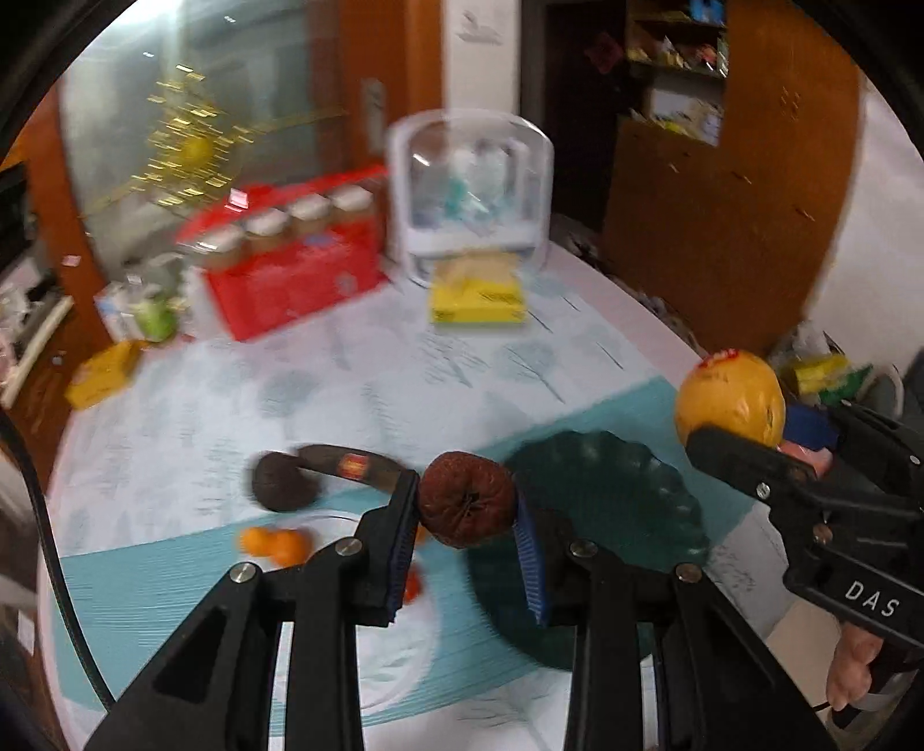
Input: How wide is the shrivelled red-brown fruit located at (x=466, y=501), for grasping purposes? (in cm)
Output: 2.9 centimeters.
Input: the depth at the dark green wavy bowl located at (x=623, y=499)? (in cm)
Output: 31.3 centimeters.
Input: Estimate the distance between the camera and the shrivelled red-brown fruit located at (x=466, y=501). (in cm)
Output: 10.0 centimeters.
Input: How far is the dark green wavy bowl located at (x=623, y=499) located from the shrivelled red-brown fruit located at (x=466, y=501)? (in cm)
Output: 27.6 centimeters.
